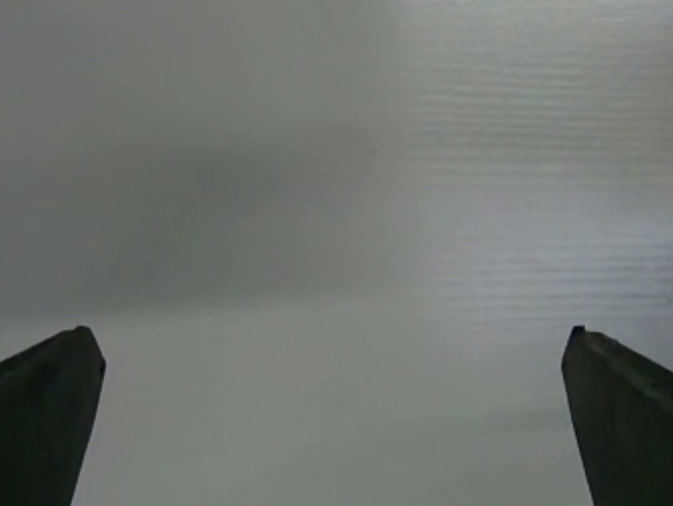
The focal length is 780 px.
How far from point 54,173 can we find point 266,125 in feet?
0.21

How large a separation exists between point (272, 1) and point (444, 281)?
10.5 centimetres

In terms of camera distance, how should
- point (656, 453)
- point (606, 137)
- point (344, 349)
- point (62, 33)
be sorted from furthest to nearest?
point (344, 349) → point (606, 137) → point (62, 33) → point (656, 453)

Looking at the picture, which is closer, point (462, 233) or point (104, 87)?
point (104, 87)

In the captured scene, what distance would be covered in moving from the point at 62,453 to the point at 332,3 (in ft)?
0.47

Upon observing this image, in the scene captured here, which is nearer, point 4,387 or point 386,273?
point 4,387

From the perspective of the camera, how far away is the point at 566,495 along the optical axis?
0.31 meters

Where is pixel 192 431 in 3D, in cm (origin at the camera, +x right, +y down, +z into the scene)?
(-5.1, 6.3, 28.1)

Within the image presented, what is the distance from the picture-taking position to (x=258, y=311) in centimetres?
26.3

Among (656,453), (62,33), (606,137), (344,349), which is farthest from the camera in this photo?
(344,349)

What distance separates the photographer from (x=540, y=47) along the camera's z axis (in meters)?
0.23

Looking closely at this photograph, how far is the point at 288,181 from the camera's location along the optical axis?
24.4cm

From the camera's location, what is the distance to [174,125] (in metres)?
0.23

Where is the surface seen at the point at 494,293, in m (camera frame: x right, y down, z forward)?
(0.054, 0.014, 0.265)

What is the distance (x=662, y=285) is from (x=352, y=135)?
12.2 cm

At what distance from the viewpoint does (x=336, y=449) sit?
0.29 metres

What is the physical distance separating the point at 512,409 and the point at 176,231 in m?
0.14

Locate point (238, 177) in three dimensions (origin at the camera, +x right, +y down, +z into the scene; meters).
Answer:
(-0.030, -0.023, 0.243)

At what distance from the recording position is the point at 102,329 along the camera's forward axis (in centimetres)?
26.2

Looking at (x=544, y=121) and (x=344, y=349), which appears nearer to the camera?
(x=544, y=121)

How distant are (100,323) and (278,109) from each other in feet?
0.31

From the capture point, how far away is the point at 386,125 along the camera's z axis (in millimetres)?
239

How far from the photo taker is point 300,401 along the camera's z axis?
279 millimetres
